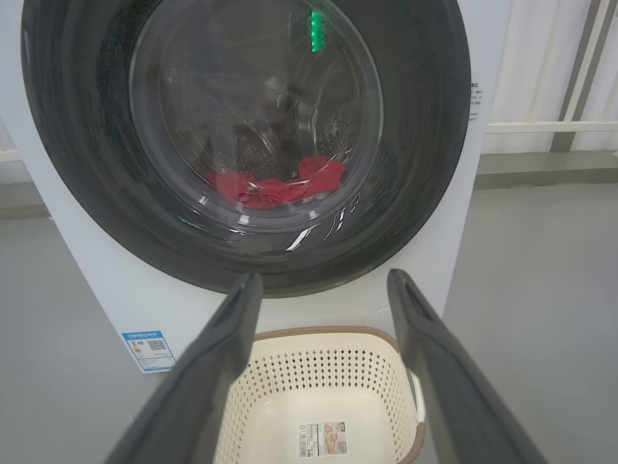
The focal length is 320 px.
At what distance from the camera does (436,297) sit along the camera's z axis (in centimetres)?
57.4

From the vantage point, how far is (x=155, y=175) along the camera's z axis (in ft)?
1.593

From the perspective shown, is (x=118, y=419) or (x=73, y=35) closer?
(x=73, y=35)

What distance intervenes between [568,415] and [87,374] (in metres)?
0.945

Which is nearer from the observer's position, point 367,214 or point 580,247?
point 367,214

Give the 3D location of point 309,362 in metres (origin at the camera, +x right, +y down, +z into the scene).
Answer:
(0.002, 0.248, 0.589)

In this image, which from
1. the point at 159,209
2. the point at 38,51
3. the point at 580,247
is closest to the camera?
the point at 38,51

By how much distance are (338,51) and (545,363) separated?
2.356ft

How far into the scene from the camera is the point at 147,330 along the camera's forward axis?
2.116ft

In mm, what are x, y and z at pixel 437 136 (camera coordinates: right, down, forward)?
(161, -120, 387)

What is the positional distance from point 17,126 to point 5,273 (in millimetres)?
764

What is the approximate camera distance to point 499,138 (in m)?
1.482

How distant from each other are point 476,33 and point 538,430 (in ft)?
2.080

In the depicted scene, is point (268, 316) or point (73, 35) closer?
point (73, 35)

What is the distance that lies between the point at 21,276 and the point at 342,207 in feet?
3.278

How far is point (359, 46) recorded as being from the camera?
0.393 metres

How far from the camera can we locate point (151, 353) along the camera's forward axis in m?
0.684

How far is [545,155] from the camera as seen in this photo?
4.774 ft

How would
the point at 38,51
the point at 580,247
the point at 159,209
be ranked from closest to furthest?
the point at 38,51 < the point at 159,209 < the point at 580,247

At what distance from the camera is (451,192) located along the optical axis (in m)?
0.470

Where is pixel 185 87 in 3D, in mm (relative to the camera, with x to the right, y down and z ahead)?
(-171, -201, 459)

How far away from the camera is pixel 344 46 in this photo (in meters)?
0.407

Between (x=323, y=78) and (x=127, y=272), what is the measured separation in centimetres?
45.7
